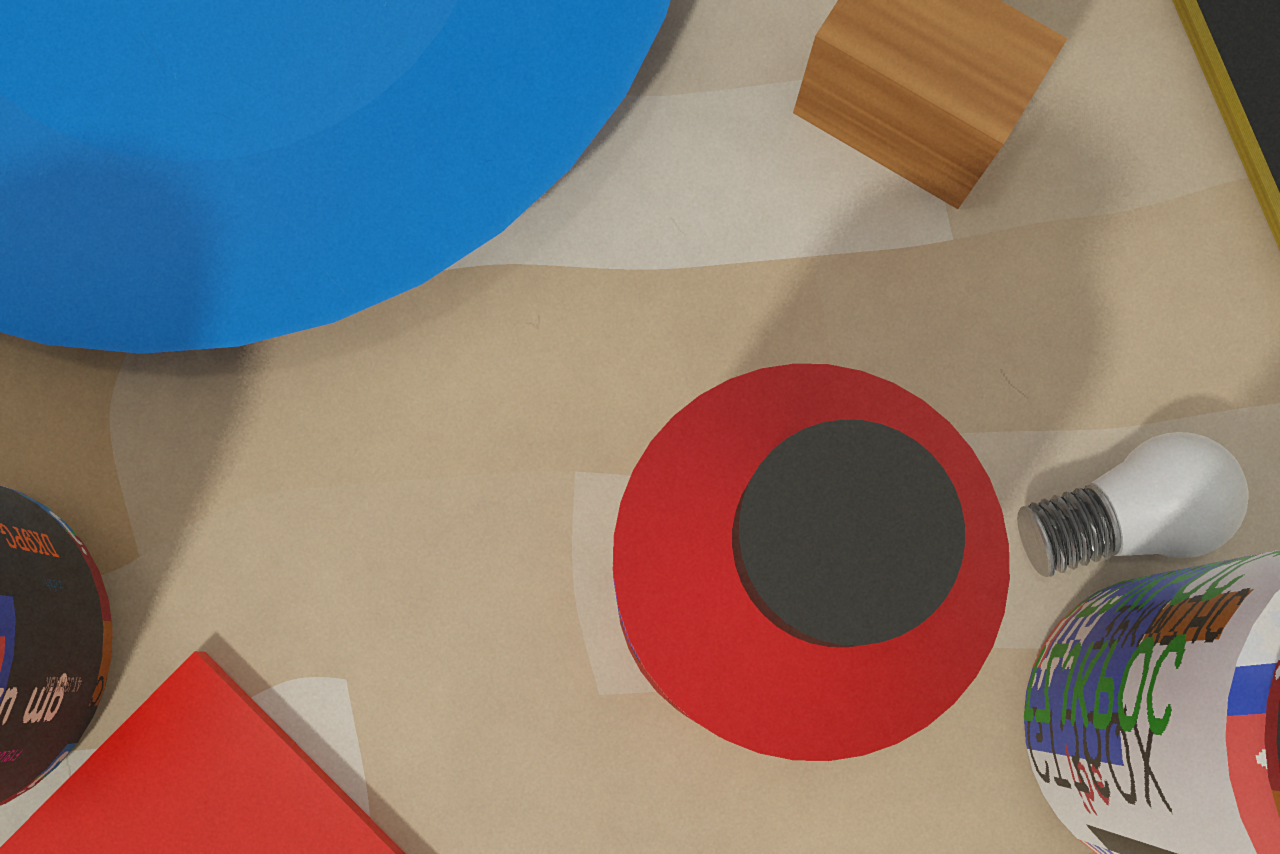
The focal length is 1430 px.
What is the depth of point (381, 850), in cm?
30.9
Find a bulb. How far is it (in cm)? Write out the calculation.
Position in the image: (1142, 507)
Opposite edges: (1017, 517), (1247, 486)
Apparent size = sqrt((1247 - 1017)^2 + (517 - 486)^2) = 232 px
Real size: about 4.8 cm
Depth = focal length * real size / apparent size = 1430 * 4.8 / 232 = 29.6 cm
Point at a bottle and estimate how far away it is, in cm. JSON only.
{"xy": [810, 562], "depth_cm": 18.8}
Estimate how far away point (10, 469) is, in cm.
33.1
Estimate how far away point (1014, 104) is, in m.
0.303
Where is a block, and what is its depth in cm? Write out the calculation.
Position in the image: (926, 84)
Opposite edges: (827, 16), (1014, 125)
Apparent size = sqrt((1014 - 827)^2 + (125 - 16)^2) = 216 px
Real size: about 4.6 cm
Depth = focal length * real size / apparent size = 1430 * 4.6 / 216 = 30.5 cm
